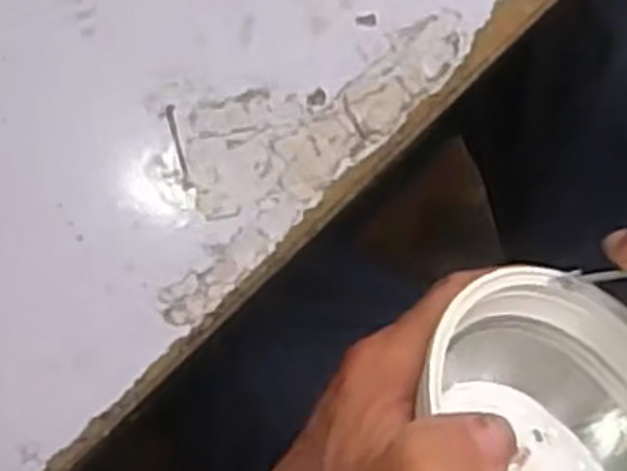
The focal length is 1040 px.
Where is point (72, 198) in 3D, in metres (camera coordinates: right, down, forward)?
(-0.084, -0.013, 0.357)

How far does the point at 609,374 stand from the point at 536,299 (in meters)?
0.040

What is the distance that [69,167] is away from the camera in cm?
35.7

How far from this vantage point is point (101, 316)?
1.174ft

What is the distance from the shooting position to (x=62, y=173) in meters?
0.357

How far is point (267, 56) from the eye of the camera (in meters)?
0.348

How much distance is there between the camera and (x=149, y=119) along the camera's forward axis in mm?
353

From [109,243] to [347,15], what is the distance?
0.111 m

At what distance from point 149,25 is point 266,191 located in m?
0.070

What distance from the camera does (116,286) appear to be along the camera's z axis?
357 mm

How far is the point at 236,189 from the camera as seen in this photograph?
350 mm

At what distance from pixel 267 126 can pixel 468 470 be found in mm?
133

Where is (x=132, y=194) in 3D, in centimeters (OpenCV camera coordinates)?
(-6.2, -1.4, 35.4)

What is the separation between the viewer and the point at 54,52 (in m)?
0.354

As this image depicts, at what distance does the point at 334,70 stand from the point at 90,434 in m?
0.150

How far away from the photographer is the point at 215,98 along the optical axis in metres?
0.351

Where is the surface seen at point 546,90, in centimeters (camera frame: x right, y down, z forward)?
(10.3, -6.5, 47.5)
